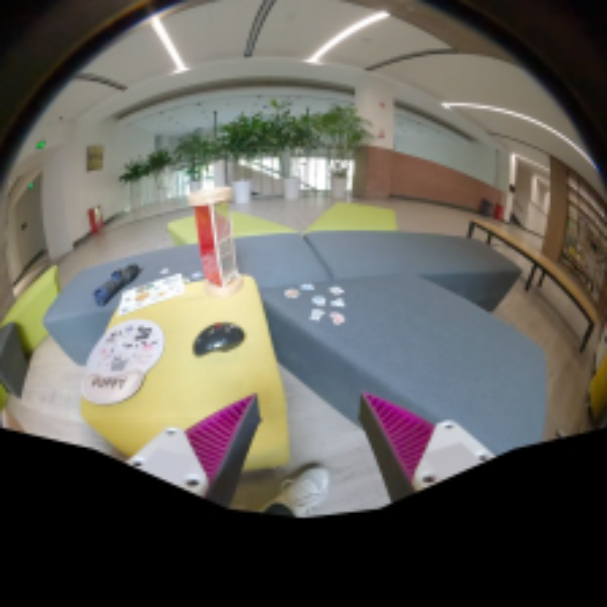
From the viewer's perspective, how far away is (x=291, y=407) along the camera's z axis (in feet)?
2.44

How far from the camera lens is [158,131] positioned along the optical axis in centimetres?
399.5

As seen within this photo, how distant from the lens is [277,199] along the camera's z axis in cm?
399.7

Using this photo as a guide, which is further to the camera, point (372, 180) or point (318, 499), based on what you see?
point (372, 180)

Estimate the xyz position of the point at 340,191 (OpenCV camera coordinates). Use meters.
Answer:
(0.699, -2.163, 4.194)

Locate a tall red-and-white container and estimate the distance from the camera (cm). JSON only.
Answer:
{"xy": [215, 237], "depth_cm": 47.3}

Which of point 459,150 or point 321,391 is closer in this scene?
point 321,391

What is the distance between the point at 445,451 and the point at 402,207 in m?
4.82

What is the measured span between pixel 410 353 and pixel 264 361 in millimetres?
305

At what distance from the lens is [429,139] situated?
14.327 feet

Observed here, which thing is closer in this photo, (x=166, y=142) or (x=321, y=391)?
(x=321, y=391)

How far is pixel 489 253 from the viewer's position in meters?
1.09

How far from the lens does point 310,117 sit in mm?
3311

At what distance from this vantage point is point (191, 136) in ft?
14.39

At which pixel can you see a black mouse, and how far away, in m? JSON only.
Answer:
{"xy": [220, 340], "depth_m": 0.409}

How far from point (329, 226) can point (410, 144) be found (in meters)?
5.39

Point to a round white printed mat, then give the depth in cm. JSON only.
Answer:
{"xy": [126, 356], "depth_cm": 36.8}

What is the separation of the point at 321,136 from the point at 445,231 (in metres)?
2.75

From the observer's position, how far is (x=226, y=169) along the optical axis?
4.07 metres

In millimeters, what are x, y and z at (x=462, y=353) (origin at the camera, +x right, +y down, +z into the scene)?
(368, 118, 452)
